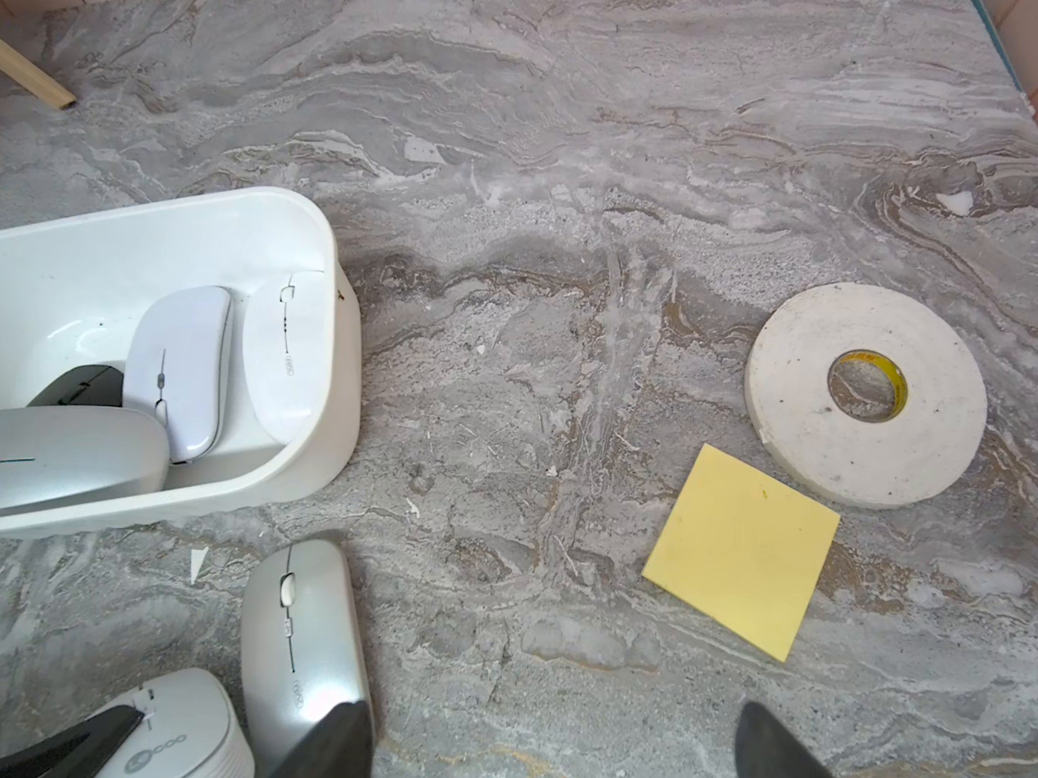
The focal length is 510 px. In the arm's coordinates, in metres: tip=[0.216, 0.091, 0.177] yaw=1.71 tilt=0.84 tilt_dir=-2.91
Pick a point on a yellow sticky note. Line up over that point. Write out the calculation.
Yellow sticky note: at (744, 550)
Spot straight below the gripper: (590, 680)
Gap right in the picture ≈ 0.080 m
Gap up in the picture ≈ 0.058 m
Picture right, in the arm's axes = (cos(yaw), sin(yaw)) = (cos(1.71), sin(1.71)) = (-0.139, 0.990)
Picture up, in the arm's axes = (-sin(yaw), cos(yaw)) = (-0.990, -0.139)
Move = gap right × picture right + gap up × picture up = 0.080 × (-0.139, 0.990) + 0.058 × (-0.990, -0.139) = (-0.069, 0.071) m
Target = tip + move = (0.216, 0.091) + (-0.069, 0.071) = (0.147, 0.162) m
Distance to move = √((-0.069)² + 0.071²) = 0.099 m
Lined up already (within 0.02 m)? 0.099 ≥ 0.02, so no
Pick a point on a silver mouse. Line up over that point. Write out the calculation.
Silver mouse: at (299, 620)
Spot straight below the gripper: (590, 680)
Gap right in the picture ≈ -0.141 m
Gap up in the picture ≈ 0.025 m
Picture right, in the arm's axes = (cos(yaw), sin(yaw)) = (cos(1.71), sin(1.71)) = (-0.139, 0.990)
Picture up, in the arm's axes = (-sin(yaw), cos(yaw)) = (-0.990, -0.139)
Move = gap right × picture right + gap up × picture up = -0.141 × (-0.139, 0.990) + 0.025 × (-0.990, -0.139) = (-0.005, -0.143) m
Target = tip + move = (0.216, 0.091) + (-0.005, -0.143) = (0.211, -0.052) m
Distance to move = √((-0.005)² + (-0.143)²) = 0.143 m
Lined up already (within 0.02 m)? 0.143 ≥ 0.02, so no
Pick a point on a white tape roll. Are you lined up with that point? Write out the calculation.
White tape roll: at (870, 463)
Spot straight below the gripper: (590, 680)
Gap right in the picture ≈ 0.149 m
Gap up in the picture ≈ 0.100 m
Picture right, in the arm's axes = (cos(yaw), sin(yaw)) = (cos(1.71), sin(1.71)) = (-0.139, 0.990)
Picture up, in the arm's axes = (-sin(yaw), cos(yaw)) = (-0.990, -0.139)
Move = gap right × picture right + gap up × picture up = 0.149 × (-0.139, 0.990) + 0.100 × (-0.990, -0.139) = (-0.120, 0.134) m
Target = tip + move = (0.216, 0.091) + (-0.120, 0.134) = (0.096, 0.225) m
Distance to move = √((-0.120)² + 0.134²) = 0.180 m
Lined up (within 0.02 m)? 0.180 ≥ 0.02, so no
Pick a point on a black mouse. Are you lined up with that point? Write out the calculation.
Black mouse: at (74, 386)
Spot straight below the gripper: (590, 680)
Gap right in the picture ≈ -0.303 m
Gap up in the picture ≈ 0.146 m
Picture right, in the arm's axes = (cos(yaw), sin(yaw)) = (cos(1.71), sin(1.71)) = (-0.139, 0.990)
Picture up, in the arm's axes = (-sin(yaw), cos(yaw)) = (-0.990, -0.139)
Move = gap right × picture right + gap up × picture up = -0.303 × (-0.139, 0.990) + 0.146 × (-0.990, -0.139) = (-0.102, -0.320) m
Target = tip + move = (0.216, 0.091) + (-0.102, -0.320) = (0.114, -0.229) m
Distance to move = √((-0.102)² + (-0.320)²) = 0.336 m
Lined up (within 0.02 m)? 0.336 ≥ 0.02, so no
